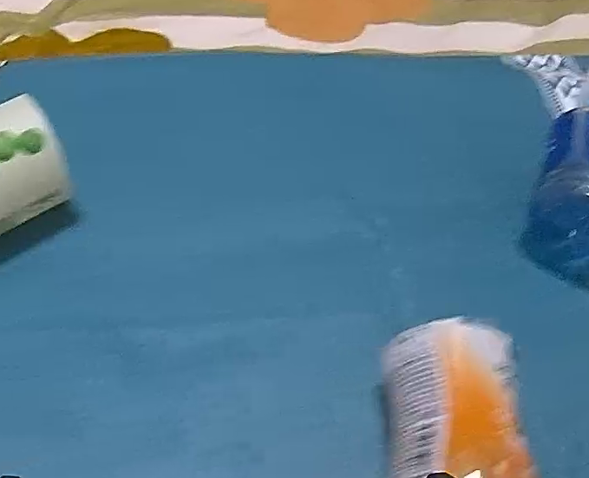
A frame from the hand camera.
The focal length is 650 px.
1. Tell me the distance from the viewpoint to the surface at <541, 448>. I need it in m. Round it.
Estimated at 0.28 m.
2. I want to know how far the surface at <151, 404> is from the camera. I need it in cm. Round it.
Roughly 27 cm from the viewpoint.
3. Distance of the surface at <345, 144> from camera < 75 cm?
Yes.
